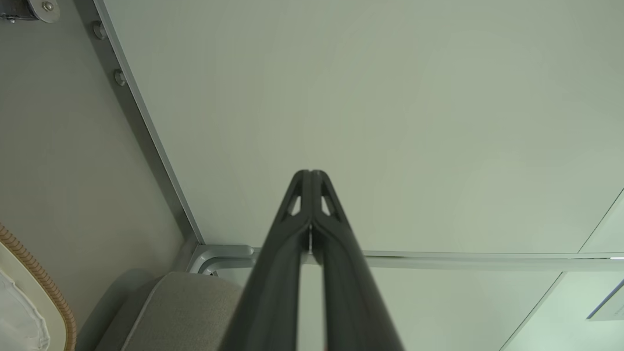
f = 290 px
For the log: distance between pixel <348, 202> and pixel <531, 346> (centimetres)? No need to be exact. Tell me briefly.
Around 108 cm, point to point.
Hey, which is nearer the camera, pixel <495, 0> or pixel <131, 275>? Answer in a sentence.
I'd say pixel <495, 0>.
Find which of pixel <8, 189> and pixel <214, 170> lies farther from the camera. Answer in a sentence.
Pixel <214, 170> is further away.
I want to know how far pixel <531, 346> is from the camera. Answer in centimetres. No need to be exact. Tell me briefly.
Close to 115 cm.
I need to know: is pixel <169, 298> over 90 cm from the camera?
No
If I'm looking through this camera, how far away is pixel <348, 202> (centimetres)? No need to be exact. Answer in a sentence.
It's 76 cm away.
